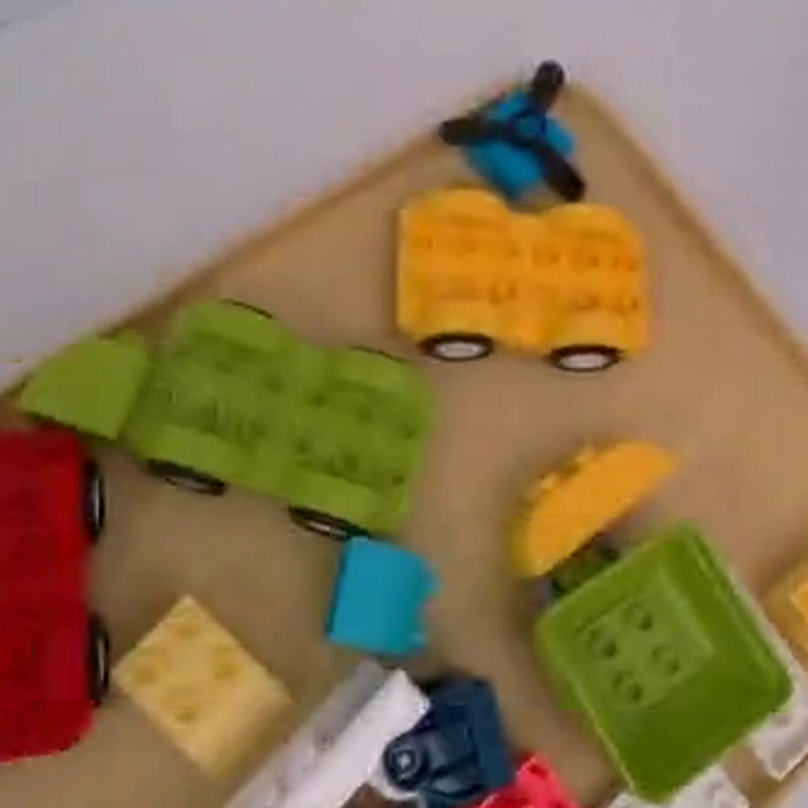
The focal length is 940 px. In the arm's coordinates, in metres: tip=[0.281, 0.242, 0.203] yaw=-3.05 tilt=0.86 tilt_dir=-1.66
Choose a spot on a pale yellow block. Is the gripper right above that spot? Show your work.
Pale yellow block: at (203, 681)
Spot straight below the gripper: (282, 666)
Offset right in the image: about -0.025 m
Offset up in the image: about -0.005 m
Image right, in the arm's axes = (cos(yaw), sin(yaw)) = (cos(-3.05), sin(-3.05)) = (-0.996, -0.091)
Image up, in the arm's axes = (-sin(yaw), cos(yaw)) = (0.091, -0.996)
Move = offset right * image right + offset up * image up = -0.025 * (-0.996, -0.091) + (-0.005) * (0.091, -0.996) = (0.024, 0.007) m
Goal = tip + move = (0.281, 0.242) + (0.024, 0.007) = (0.305, 0.249) m
Distance to move = sqrt(0.024^2 + 0.007^2) = 0.025 m
Lined up (within 0.02 m)? 0.025 >= 0.02, so no
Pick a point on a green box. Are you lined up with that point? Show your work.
Green box: at (664, 664)
Spot straight below the gripper: (282, 666)
Offset right in the image: about 0.124 m
Offset up in the image: about 0.000 m
Image right, in the arm's axes = (cos(yaw), sin(yaw)) = (cos(-3.05), sin(-3.05)) = (-0.996, -0.091)
Image up, in the arm's axes = (-sin(yaw), cos(yaw)) = (0.091, -0.996)
Move = offset right * image right + offset up * image up = 0.124 * (-0.996, -0.091) + 0.000 * (0.091, -0.996) = (-0.124, -0.011) m
Goal = tip + move = (0.281, 0.242) + (-0.124, -0.011) = (0.157, 0.231) m
Distance to move = sqrt((-0.124)^2 + (-0.011)^2) = 0.124 m
Lined up (within 0.02 m)? 0.124 >= 0.02, so no
